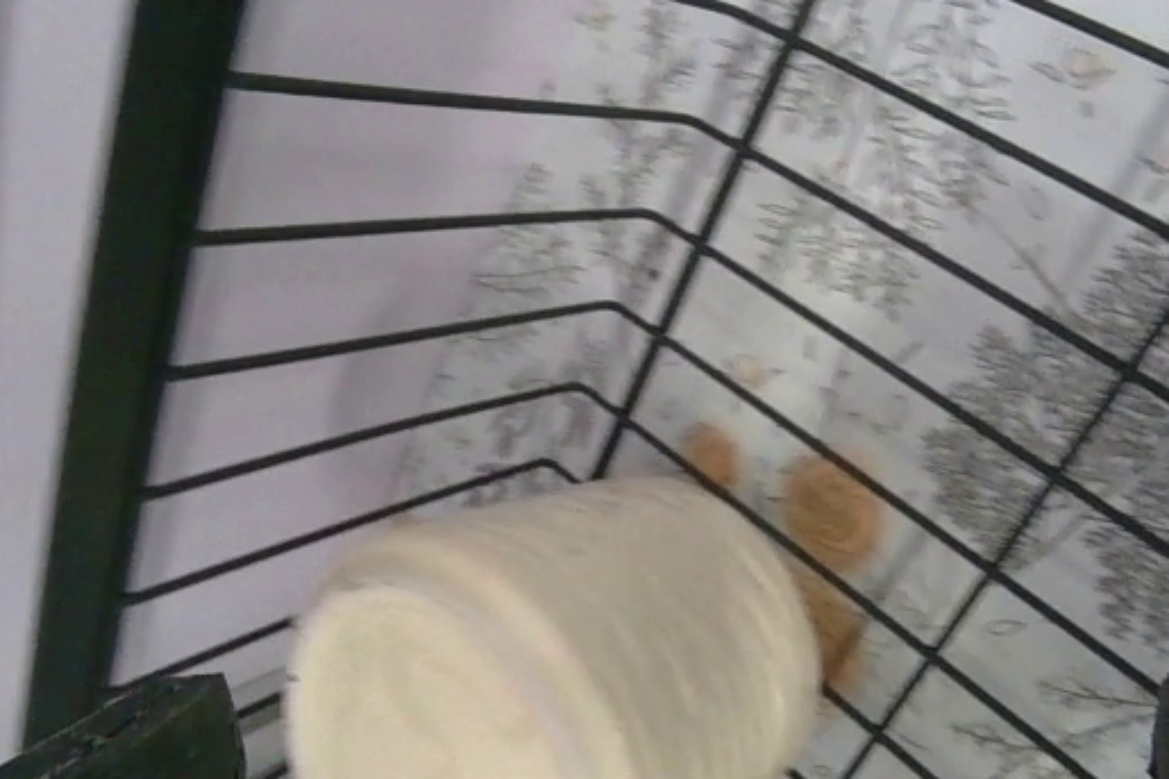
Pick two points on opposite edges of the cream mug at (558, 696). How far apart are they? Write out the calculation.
Physical size ≈ 12.0 cm
Edges: (287, 696), (820, 696)
Size in the image = 820 - 287 = 533 px
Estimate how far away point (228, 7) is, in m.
0.135
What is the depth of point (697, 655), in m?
0.197
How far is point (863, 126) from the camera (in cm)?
23.6
